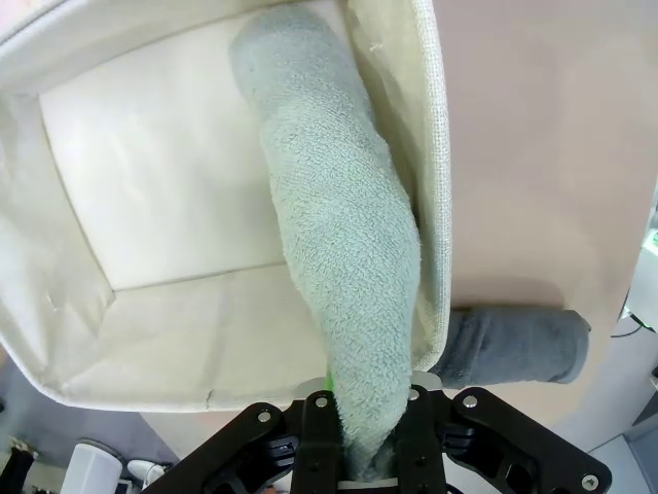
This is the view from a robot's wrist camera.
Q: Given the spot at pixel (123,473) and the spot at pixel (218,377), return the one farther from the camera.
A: The spot at pixel (123,473)
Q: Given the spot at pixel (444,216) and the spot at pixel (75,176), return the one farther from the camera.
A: The spot at pixel (75,176)
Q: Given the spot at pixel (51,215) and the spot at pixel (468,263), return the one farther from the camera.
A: The spot at pixel (468,263)
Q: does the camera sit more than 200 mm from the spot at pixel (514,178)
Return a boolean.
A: True
